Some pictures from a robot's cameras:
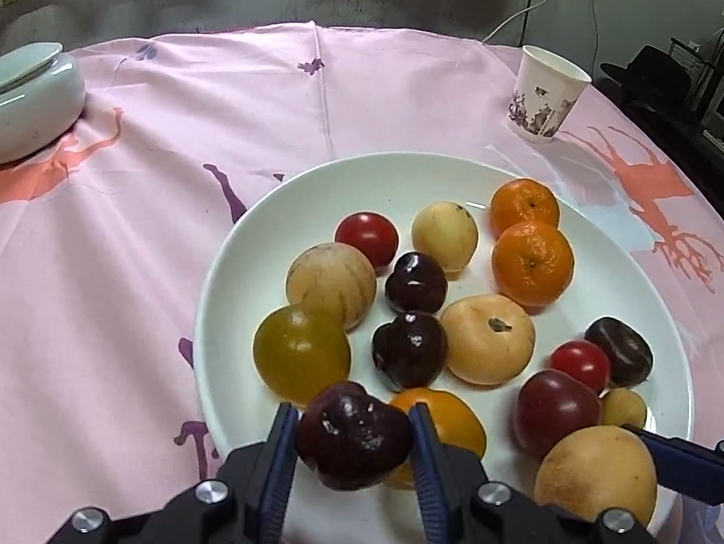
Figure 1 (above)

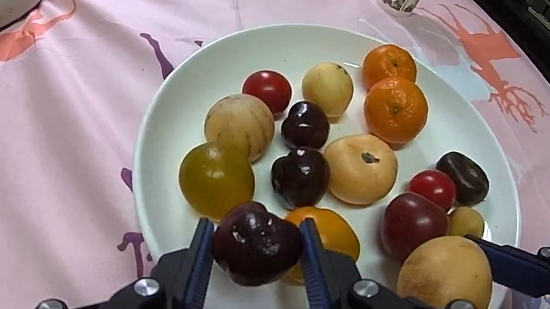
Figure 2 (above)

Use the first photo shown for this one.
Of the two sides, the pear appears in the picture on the right.
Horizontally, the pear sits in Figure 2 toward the right.
